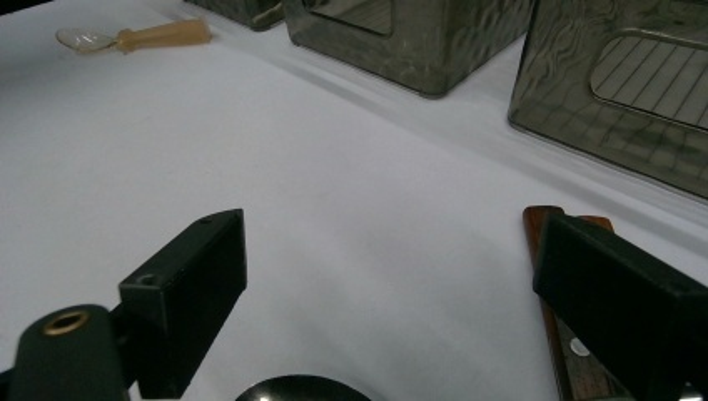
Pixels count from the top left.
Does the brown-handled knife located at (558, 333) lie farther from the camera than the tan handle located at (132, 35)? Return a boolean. false
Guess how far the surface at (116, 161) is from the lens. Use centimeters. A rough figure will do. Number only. 22
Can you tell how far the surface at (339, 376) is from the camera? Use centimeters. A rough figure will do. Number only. 12
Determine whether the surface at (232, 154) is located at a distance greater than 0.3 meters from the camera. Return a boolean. false
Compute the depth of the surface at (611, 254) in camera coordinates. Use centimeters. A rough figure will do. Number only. 7
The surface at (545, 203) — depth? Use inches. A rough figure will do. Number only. 6
